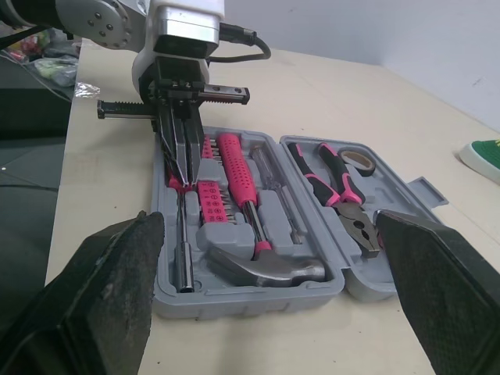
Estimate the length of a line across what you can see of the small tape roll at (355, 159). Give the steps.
Actual size ≈ 4.3 cm
Edges: (341, 150), (373, 171)
Size in pixels = sqrt((373 - 341)^2 + (171 - 150)^2) = 38 px
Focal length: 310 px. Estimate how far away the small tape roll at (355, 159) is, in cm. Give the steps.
Distance from the camera = focal length * actual size / size in pixels = 310 * 4.3 / 38 = 35.1 cm
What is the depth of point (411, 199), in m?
0.297
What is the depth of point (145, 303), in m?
0.078
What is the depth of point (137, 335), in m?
0.071
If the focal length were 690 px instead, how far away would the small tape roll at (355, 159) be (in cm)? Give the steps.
Distance from the camera = focal length * actual size / size in pixels = 690 * 4.3 / 38 = 78.1 cm
